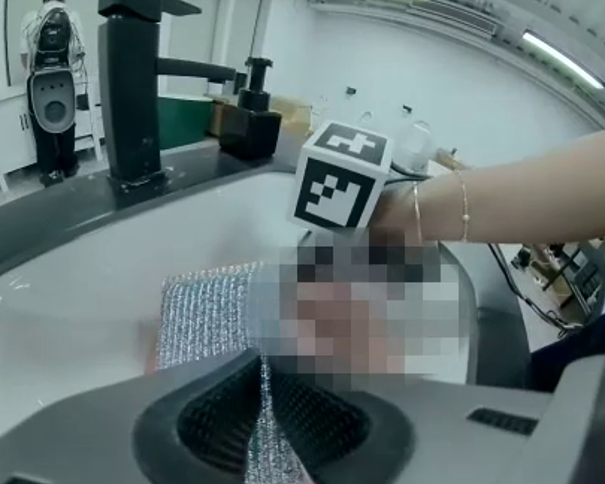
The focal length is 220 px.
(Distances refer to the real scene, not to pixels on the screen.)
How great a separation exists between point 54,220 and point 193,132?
2.751m

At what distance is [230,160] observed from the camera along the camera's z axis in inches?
11.40

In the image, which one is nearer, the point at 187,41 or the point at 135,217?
the point at 135,217

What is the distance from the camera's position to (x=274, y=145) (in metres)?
0.332

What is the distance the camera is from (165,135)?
78.92 inches

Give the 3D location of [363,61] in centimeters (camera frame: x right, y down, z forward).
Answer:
(120.3, -317.2, 341.2)

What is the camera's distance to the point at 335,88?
382.1 cm

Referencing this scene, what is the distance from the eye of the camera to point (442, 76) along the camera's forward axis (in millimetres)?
3015

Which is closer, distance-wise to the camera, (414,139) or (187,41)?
(187,41)

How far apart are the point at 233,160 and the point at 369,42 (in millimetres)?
4680

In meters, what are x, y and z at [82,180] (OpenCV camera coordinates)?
(-0.228, -0.068, 0.165)

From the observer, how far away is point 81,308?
0.444 feet

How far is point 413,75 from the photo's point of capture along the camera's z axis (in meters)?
3.199

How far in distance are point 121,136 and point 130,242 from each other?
0.324 ft

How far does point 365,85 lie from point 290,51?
4.918 feet

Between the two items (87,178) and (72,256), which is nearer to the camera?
(72,256)

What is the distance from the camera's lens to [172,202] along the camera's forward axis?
0.662 feet

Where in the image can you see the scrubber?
[208, 315]
